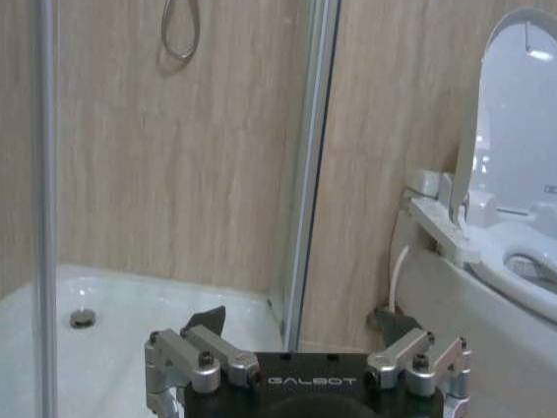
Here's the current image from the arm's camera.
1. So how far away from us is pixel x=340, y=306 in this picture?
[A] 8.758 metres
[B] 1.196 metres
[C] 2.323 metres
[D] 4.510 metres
B
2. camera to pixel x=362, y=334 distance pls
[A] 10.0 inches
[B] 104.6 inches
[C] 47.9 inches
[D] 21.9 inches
C
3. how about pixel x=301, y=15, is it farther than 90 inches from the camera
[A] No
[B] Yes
A
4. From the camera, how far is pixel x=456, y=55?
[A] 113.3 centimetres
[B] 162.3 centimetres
A
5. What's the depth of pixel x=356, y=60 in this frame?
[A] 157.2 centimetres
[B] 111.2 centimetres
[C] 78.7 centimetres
B
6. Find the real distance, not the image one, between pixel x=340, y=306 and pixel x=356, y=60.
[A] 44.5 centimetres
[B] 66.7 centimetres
B
